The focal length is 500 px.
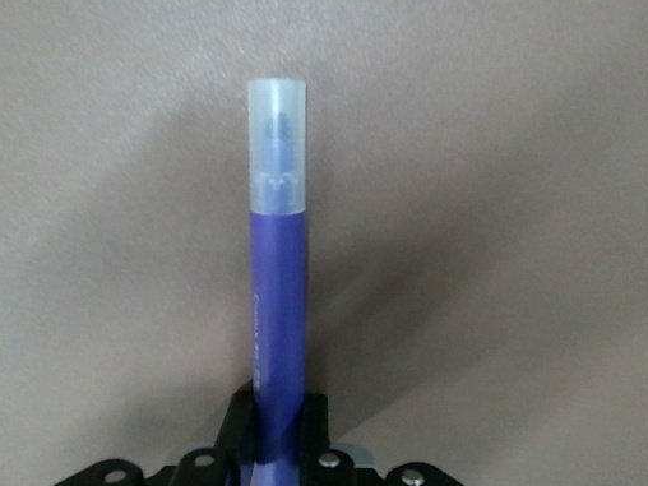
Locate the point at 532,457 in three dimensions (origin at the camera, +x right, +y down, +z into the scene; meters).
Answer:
(0.068, 0.070, 0.162)

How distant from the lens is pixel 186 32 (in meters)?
0.127

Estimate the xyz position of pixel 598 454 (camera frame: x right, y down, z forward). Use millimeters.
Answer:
(90, 69, 163)

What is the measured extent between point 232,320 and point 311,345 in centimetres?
2.5

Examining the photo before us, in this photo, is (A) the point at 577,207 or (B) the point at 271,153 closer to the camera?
(B) the point at 271,153

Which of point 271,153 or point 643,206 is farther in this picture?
point 643,206

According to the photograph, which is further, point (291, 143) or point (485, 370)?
point (485, 370)

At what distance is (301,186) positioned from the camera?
0.130 metres

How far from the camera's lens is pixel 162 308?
142mm

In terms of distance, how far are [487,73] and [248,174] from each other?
2.79 inches

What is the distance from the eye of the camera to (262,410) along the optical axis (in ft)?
0.469

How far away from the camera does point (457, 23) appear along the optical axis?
0.131m

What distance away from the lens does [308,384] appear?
0.496 ft

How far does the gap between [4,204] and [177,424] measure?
8.1cm

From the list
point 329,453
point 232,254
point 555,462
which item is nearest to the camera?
point 329,453

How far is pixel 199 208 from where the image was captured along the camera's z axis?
13.7 centimetres

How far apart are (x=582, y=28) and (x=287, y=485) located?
0.154 m

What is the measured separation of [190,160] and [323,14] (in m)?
0.052

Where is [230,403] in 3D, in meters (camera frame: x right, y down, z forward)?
(-0.029, 0.049, 0.151)

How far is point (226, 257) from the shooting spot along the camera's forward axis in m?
0.140

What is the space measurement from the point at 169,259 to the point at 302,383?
5.3 centimetres

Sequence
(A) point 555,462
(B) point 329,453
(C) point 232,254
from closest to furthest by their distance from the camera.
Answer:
(B) point 329,453, (C) point 232,254, (A) point 555,462

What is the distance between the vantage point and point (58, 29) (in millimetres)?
124
